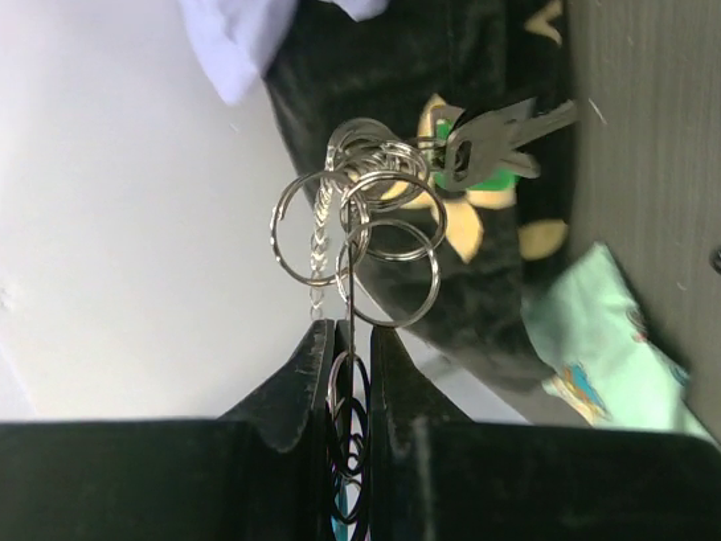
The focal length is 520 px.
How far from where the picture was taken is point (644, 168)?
0.414m

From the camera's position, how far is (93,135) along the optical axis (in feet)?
1.998

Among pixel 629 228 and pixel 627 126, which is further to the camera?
pixel 629 228

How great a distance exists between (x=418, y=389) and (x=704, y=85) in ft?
1.227

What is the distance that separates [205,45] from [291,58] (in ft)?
0.406

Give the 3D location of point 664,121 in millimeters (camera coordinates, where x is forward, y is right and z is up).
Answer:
(386, 227, 112)

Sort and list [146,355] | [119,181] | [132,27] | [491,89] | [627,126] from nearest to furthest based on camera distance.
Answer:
1. [491,89]
2. [627,126]
3. [132,27]
4. [119,181]
5. [146,355]

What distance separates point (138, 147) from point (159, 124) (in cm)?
3.8

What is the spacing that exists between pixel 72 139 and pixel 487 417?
697 mm

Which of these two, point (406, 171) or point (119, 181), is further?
point (119, 181)

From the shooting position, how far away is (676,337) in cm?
44.2

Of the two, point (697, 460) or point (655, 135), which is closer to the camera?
point (697, 460)

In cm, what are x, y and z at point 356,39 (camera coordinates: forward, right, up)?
(38.4, -0.3, 17.2)

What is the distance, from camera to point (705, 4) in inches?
13.16

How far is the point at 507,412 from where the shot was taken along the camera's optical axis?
78.4 centimetres

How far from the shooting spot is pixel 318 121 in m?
0.435

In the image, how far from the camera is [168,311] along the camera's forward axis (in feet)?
2.356

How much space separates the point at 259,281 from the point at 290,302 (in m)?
0.061

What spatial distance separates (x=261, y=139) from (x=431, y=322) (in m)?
0.355

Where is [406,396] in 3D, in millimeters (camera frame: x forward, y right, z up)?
(89, 8, -21)

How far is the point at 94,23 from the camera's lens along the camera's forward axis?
0.570 metres

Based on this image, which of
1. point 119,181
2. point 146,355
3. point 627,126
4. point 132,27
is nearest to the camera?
point 627,126

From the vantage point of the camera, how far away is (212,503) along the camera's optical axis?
0.106 ft
